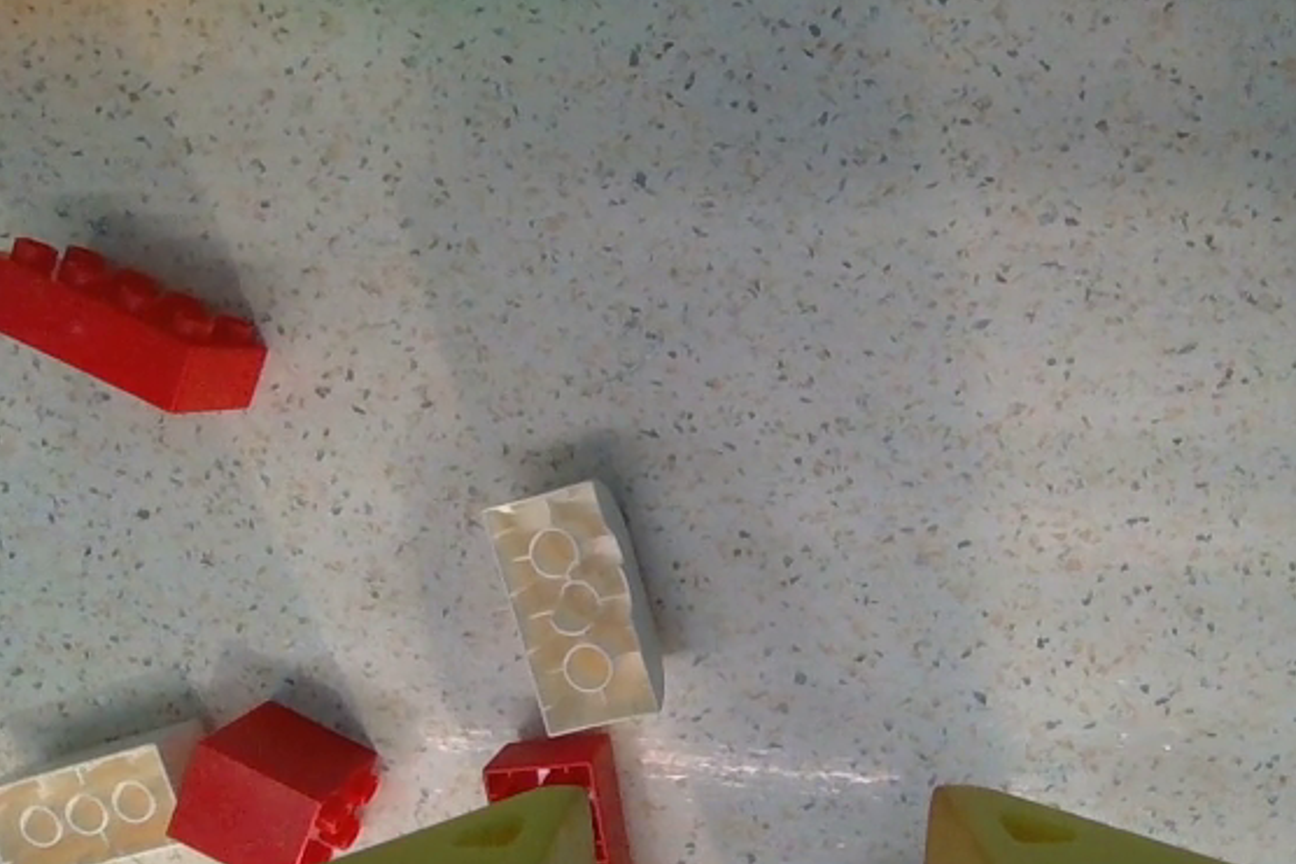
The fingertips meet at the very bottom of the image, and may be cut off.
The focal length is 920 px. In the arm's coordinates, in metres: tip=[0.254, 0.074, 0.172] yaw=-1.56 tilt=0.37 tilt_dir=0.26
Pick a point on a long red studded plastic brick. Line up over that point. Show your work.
Long red studded plastic brick: pixel (101, 320)
Spot straight below the gripper: (811, 559)
Offset right in the picture ≈ -0.181 m
Offset up in the picture ≈ 0.067 m
Picture right, in the arm's axes = (cos(yaw), sin(yaw)) = (cos(-1.56), sin(-1.56)) = (0.011, -1.000)
Picture up, in the arm's axes = (-sin(yaw), cos(yaw)) = (1.000, 0.011)
Move = offset right × picture right + offset up × picture up = -0.181 × (0.011, -1.000) + 0.067 × (1.000, 0.011) = (0.065, 0.182) m
New position = tip + move = (0.254, 0.074) + (0.065, 0.182) = (0.319, 0.256) m
Length of the move = √(0.065² + 0.182²) = 0.193 m
Lined up already (within 0.02 m)? 0.193 ≥ 0.02, so no
